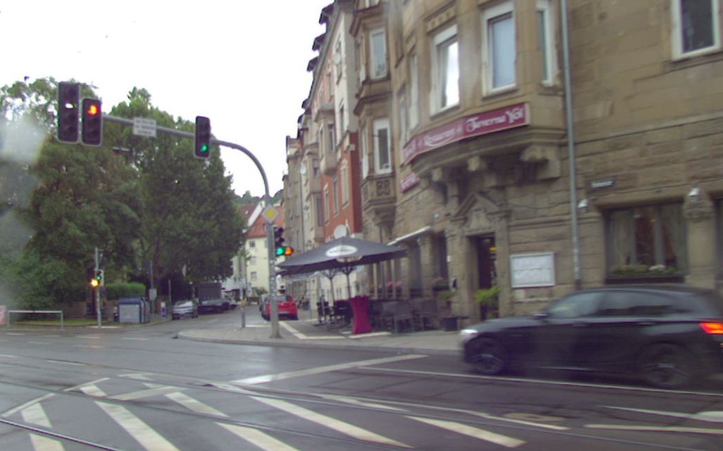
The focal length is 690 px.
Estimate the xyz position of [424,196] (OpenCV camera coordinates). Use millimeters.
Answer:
(1885, -849, 22113)

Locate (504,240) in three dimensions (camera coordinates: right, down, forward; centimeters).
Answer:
(337, 38, 1712)

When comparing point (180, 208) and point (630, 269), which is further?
point (180, 208)

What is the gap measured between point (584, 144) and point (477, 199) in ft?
9.47

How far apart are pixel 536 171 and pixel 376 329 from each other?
7163 millimetres

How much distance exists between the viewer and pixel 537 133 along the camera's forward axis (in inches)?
632

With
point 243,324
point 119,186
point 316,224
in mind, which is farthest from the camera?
point 316,224

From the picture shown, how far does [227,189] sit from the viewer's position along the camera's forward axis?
7208 cm

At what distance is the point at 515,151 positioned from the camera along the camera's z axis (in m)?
16.8

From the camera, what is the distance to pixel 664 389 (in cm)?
999

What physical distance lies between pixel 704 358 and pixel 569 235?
6.68 m

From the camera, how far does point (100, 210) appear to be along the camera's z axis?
43390mm

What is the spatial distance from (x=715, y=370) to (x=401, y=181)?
15.8 meters

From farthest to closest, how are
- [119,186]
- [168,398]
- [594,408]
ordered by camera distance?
[119,186] → [168,398] → [594,408]

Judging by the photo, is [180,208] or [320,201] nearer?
[320,201]

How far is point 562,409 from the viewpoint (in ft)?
27.3

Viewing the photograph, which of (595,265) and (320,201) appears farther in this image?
(320,201)

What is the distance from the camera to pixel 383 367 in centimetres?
1315

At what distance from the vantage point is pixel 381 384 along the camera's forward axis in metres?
10.7

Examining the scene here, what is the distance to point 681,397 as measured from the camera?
927cm

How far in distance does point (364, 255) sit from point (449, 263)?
2634 millimetres

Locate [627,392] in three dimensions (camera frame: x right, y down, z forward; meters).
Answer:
(3.55, 2.21, 9.66)

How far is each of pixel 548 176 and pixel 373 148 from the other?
11.2 meters
